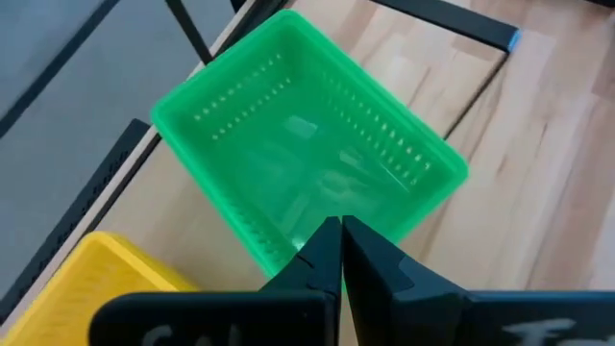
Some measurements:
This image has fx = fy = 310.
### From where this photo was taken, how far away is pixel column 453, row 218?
26.2 centimeters

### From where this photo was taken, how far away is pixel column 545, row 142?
27.4 centimeters

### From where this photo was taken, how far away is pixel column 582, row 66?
29.3 centimeters

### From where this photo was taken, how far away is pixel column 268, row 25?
20.5 centimeters

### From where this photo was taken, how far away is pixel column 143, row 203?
25.0 centimeters

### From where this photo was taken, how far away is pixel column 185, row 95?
19.6 centimeters

